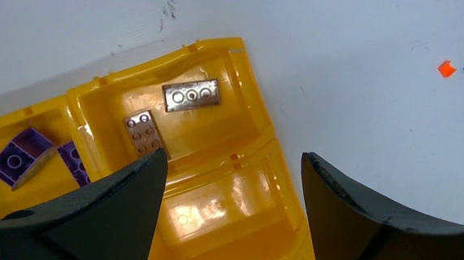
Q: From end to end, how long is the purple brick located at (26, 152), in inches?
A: 2.3 inches
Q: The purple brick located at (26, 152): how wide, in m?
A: 0.038 metres
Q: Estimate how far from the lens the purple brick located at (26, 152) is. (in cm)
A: 31.8 centimetres
